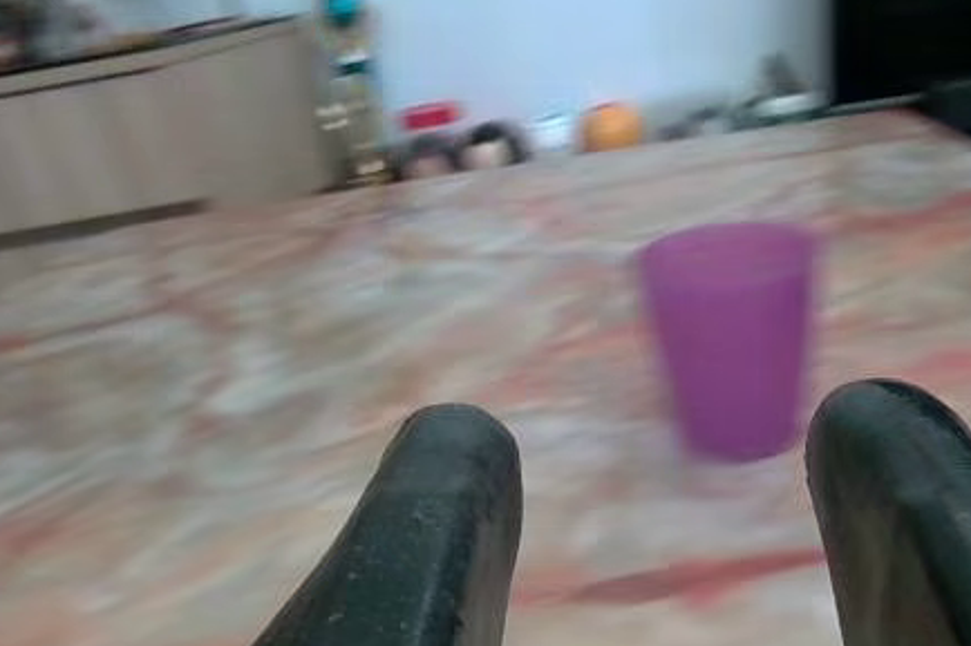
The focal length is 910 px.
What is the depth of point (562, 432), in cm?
41.0
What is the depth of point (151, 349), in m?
0.62
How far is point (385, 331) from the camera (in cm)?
56.8
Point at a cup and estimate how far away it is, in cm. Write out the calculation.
Position in the image: (730, 336)
Opposite edges: (654, 342), (811, 342)
Size in pixels = 811 - 654 = 157 px
Physical size ~ 6.1 cm
Distance = focal length * physical size / size in pixels = 910 * 6.1 / 157 = 35.4 cm
